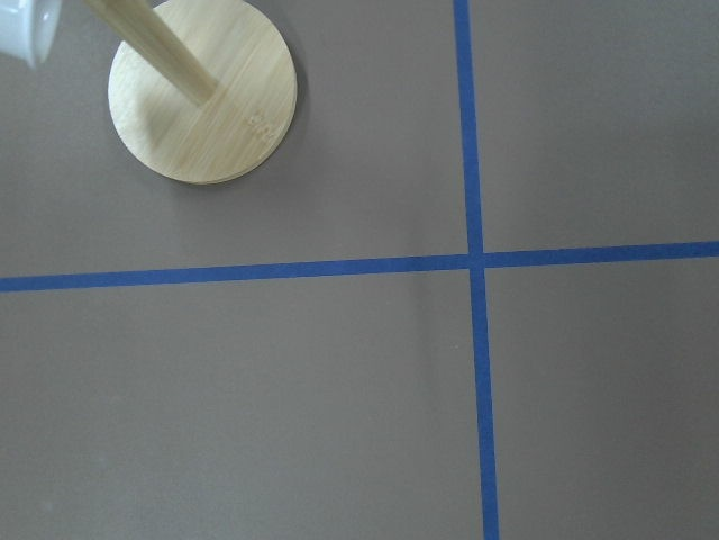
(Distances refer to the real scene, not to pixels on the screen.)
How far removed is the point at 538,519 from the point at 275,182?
0.284 metres

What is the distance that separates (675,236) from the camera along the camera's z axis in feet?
1.113

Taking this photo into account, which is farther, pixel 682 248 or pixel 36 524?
pixel 36 524

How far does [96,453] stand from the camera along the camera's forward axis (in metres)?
0.365

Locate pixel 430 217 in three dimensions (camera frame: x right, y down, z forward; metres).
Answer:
(0.047, -0.037, 0.350)

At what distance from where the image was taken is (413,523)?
0.348 meters

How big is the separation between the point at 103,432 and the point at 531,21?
1.329 feet

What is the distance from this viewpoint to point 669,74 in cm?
34.1

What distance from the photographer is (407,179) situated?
0.352 meters

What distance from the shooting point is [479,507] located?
1.133 feet

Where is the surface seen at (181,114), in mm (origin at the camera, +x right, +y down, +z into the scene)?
(-120, -106, 350)

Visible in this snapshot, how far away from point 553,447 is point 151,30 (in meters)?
0.340

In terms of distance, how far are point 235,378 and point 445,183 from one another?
194mm

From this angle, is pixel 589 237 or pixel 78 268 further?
pixel 78 268

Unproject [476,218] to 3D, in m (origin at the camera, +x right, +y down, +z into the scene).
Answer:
(0.078, -0.036, 0.348)

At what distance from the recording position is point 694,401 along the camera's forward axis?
13.26 inches

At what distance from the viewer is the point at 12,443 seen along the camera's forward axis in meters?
0.369

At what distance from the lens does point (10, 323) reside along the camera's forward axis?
37.1 centimetres

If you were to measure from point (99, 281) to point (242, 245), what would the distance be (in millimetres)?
105

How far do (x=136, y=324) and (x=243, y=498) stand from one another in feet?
0.462
